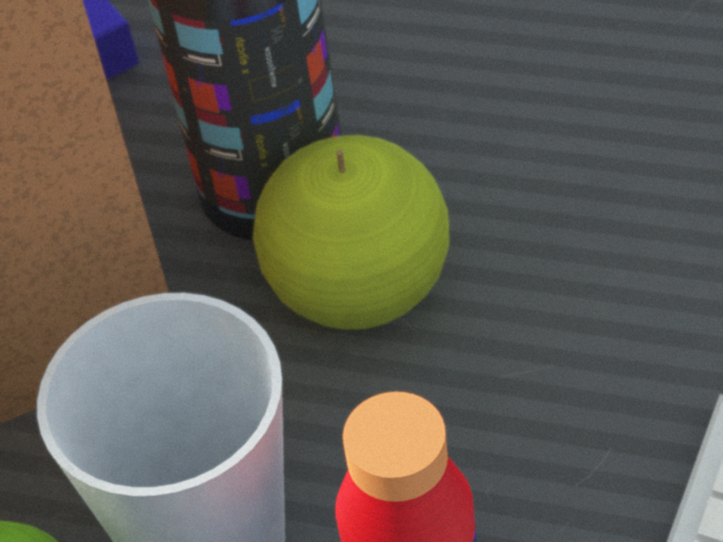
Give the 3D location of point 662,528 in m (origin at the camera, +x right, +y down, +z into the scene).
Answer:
(0.110, 0.094, 0.608)

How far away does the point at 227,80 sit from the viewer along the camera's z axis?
0.640 metres

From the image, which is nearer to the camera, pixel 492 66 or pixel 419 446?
pixel 419 446

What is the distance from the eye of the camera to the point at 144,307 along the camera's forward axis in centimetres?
56.9

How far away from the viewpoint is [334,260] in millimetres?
628

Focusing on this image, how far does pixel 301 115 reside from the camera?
666 millimetres

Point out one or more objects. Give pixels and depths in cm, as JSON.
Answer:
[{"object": "cup", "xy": [170, 421], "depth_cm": 60.9}]

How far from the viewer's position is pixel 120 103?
776mm

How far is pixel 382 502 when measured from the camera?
49.1 cm

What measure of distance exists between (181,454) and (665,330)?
0.199m

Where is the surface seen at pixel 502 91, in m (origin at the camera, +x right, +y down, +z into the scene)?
(0.064, -0.082, 0.758)

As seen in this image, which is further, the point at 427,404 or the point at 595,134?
the point at 595,134

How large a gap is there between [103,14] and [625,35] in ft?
0.798

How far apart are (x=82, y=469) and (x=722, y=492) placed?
0.227 m

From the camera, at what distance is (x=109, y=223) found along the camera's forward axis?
613 mm

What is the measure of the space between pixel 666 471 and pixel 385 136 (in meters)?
0.211

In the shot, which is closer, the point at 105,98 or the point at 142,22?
the point at 105,98

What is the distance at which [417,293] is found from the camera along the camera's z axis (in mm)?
649
